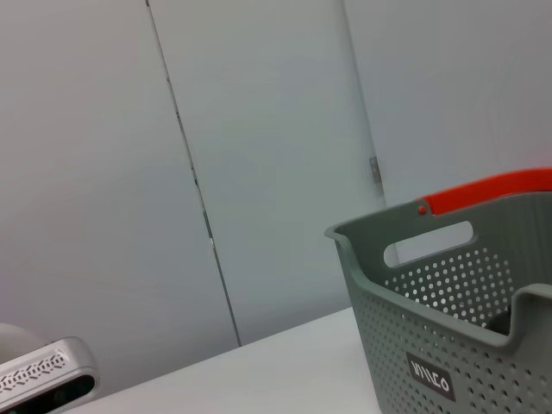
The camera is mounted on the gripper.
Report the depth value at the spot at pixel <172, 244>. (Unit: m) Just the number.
0.847

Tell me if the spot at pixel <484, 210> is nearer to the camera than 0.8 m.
Yes.

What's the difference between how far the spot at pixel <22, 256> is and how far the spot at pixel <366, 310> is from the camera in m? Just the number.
0.341

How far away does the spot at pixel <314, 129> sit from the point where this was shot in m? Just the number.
0.865

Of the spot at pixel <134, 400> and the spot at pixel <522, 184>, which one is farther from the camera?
spot at pixel <134, 400>

